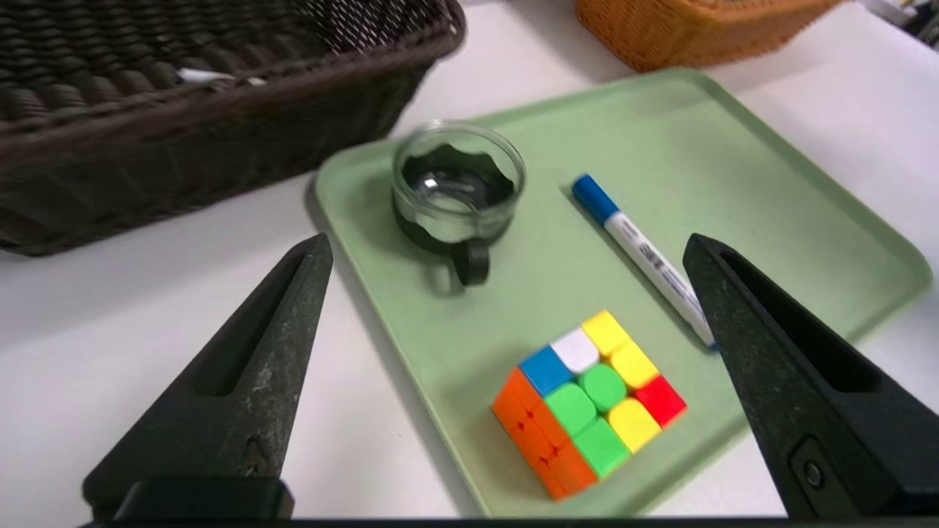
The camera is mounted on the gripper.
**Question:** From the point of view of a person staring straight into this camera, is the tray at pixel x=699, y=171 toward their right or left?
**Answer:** left

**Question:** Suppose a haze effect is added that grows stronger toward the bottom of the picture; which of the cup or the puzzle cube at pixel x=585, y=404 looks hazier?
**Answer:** the puzzle cube

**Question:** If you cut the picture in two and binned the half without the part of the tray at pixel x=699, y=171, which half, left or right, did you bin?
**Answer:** left

